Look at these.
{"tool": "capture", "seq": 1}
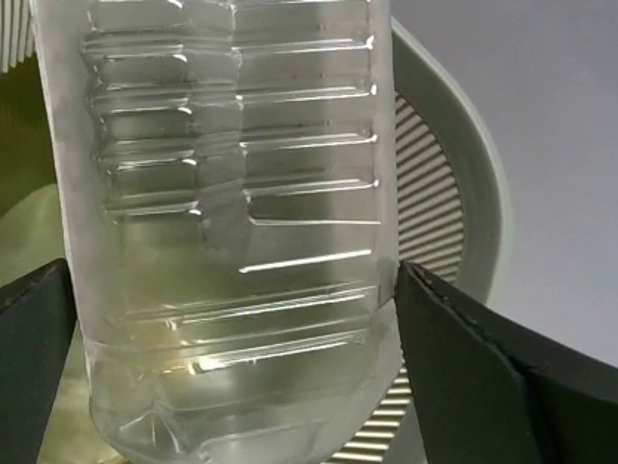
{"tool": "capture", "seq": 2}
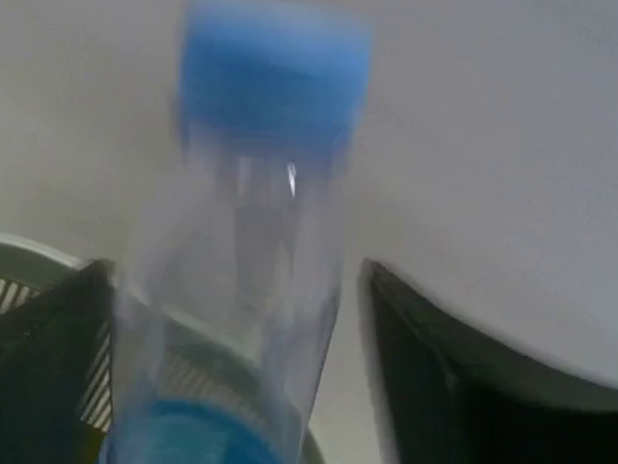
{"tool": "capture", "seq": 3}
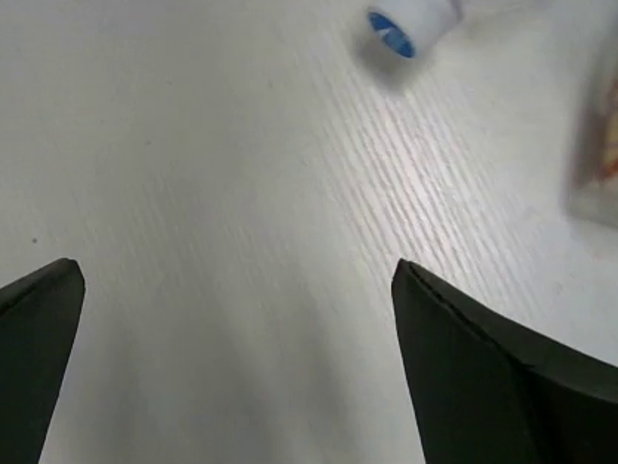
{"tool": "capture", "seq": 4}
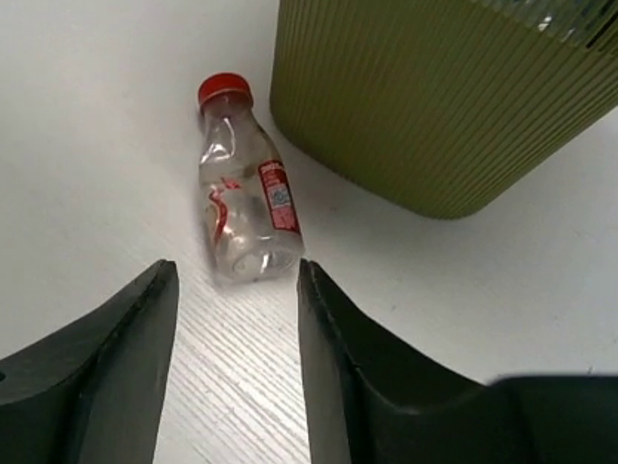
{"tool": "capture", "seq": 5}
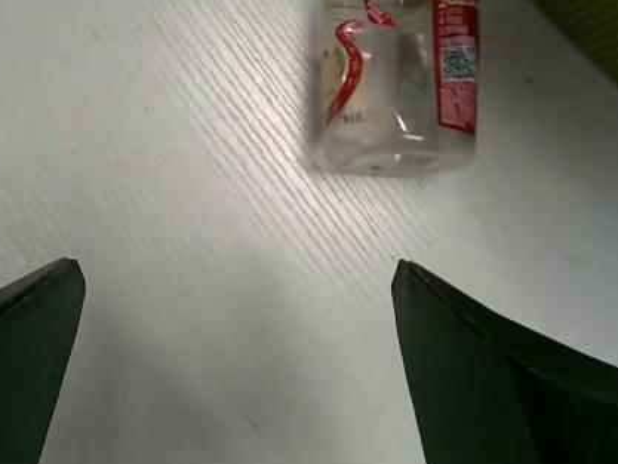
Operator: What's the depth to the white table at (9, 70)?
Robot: 0.231 meters.
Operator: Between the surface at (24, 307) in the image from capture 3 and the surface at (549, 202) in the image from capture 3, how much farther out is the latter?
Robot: Just about 0.148 meters.
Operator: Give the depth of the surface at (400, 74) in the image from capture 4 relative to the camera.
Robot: 0.333 meters or so.
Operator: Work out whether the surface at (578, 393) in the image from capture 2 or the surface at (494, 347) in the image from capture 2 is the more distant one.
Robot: The surface at (494, 347) in the image from capture 2 is the farther one.
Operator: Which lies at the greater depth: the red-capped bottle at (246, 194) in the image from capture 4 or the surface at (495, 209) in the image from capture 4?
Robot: Farther: the surface at (495, 209) in the image from capture 4
